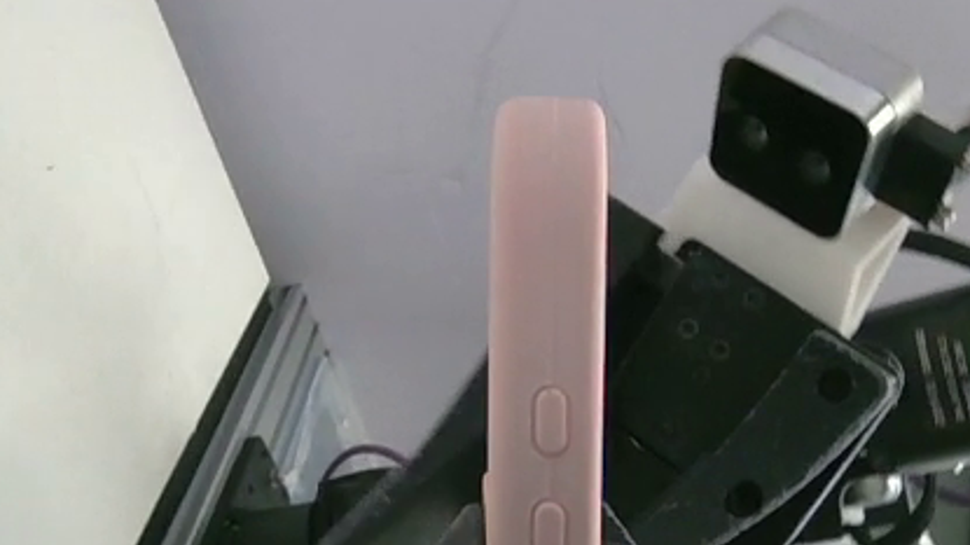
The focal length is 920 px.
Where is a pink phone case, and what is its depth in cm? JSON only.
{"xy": [550, 209], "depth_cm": 10.0}
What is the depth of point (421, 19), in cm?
69.8
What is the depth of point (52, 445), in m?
0.446
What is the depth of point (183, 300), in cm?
60.6
